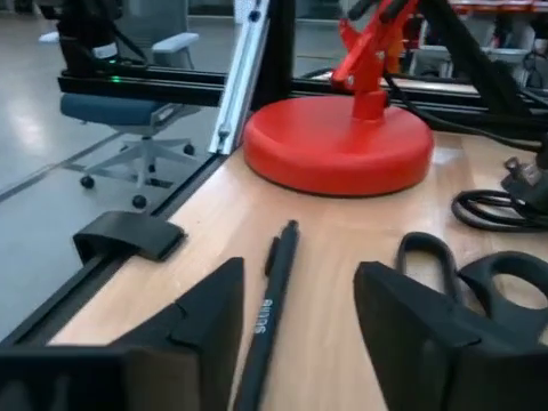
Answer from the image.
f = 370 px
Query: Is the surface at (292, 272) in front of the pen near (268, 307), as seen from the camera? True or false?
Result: false
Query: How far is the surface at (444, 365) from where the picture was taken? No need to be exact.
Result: approximately 6 cm
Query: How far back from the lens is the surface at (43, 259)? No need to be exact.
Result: approximately 133 cm
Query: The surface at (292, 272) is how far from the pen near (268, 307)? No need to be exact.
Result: approximately 3 cm
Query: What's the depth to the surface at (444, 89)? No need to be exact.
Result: approximately 39 cm
